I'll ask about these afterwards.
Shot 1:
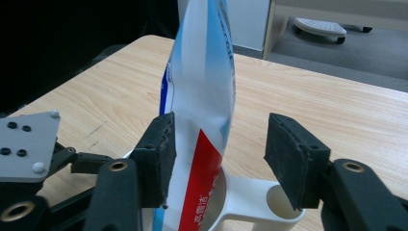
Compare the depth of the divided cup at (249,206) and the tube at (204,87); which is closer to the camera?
tube
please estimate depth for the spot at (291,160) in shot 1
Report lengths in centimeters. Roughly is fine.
8
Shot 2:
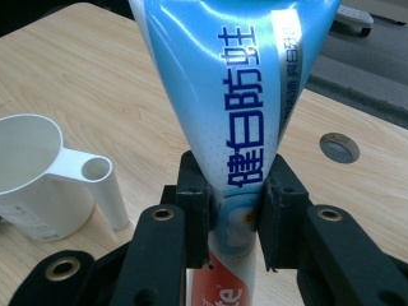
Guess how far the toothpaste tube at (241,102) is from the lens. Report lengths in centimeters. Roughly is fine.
7
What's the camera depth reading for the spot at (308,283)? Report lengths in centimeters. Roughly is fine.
7
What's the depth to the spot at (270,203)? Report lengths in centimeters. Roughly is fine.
8
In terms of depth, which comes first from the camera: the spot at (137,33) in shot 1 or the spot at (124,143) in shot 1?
spot at (124,143) in shot 1
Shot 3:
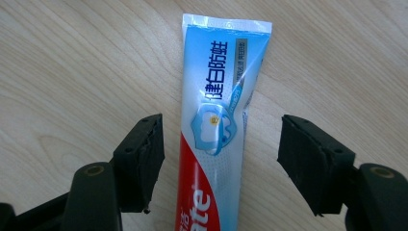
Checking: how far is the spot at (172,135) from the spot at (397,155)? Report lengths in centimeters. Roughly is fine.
17
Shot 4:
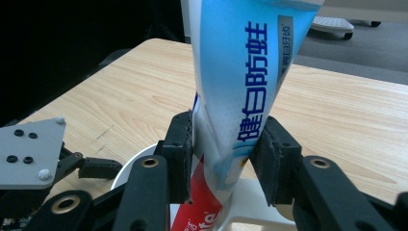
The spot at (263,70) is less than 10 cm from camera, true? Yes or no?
Yes
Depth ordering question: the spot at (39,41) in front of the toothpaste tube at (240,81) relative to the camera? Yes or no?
No
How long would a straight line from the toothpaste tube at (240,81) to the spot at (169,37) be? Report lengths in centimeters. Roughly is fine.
156
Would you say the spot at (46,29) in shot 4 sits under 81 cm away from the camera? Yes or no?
No
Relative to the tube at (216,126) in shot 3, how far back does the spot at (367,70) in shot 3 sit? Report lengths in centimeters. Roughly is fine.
3
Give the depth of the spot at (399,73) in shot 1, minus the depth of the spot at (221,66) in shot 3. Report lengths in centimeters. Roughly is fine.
122
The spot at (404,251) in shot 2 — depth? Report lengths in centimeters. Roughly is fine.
27
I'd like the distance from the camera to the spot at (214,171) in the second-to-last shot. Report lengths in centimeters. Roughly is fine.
12
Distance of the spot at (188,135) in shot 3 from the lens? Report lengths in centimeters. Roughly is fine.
12
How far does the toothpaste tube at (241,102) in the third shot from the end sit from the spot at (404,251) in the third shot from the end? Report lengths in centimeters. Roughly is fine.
29
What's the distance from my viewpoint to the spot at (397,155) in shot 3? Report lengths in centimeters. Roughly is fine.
15
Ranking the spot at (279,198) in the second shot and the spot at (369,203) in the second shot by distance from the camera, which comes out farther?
spot at (369,203) in the second shot
